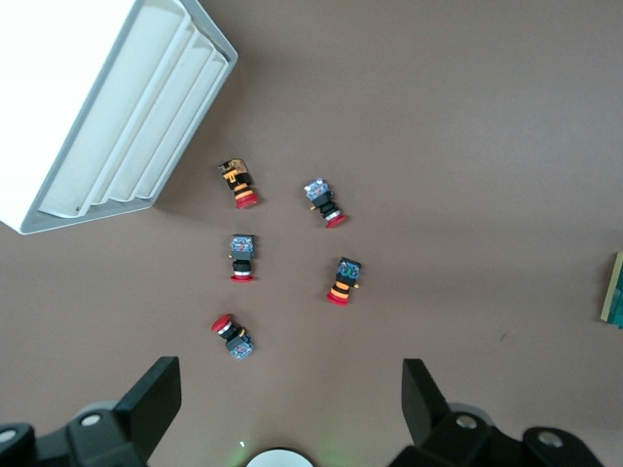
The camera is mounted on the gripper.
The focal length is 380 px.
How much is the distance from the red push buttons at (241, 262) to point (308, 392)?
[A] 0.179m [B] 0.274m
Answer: B
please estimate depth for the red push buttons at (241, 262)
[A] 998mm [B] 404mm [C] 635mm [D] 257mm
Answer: C
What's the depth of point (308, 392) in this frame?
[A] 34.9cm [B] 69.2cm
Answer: B
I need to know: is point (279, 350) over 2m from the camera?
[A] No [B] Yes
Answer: A
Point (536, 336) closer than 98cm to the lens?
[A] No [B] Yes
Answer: B
